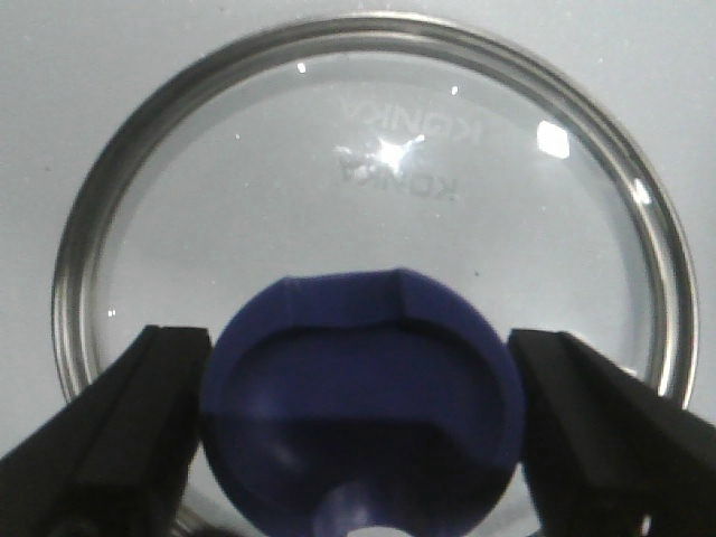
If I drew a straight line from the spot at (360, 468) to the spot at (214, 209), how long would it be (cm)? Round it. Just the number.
9
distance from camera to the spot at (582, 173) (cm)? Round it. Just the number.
15
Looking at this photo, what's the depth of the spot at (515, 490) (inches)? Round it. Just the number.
7
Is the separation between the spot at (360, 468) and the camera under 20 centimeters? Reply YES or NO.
YES
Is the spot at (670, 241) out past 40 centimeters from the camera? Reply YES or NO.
NO
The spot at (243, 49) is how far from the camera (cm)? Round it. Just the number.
15
